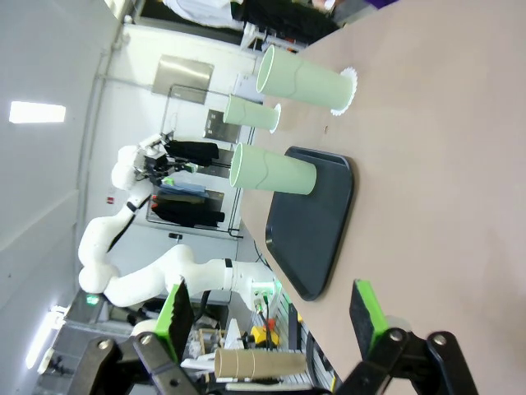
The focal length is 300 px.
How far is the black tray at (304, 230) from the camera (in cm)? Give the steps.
Physical size ≈ 26.5 cm
Opposite edges: (289, 280), (325, 152)
Apparent size = √((325 − 289)² + (280 − 152)²) = 133 px
Depth = focal length × physical size ÷ apparent size = 300 × 26.5 ÷ 133 = 59.8 cm
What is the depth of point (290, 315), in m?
0.881
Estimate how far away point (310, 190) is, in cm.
59.0
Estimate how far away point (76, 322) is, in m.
3.054
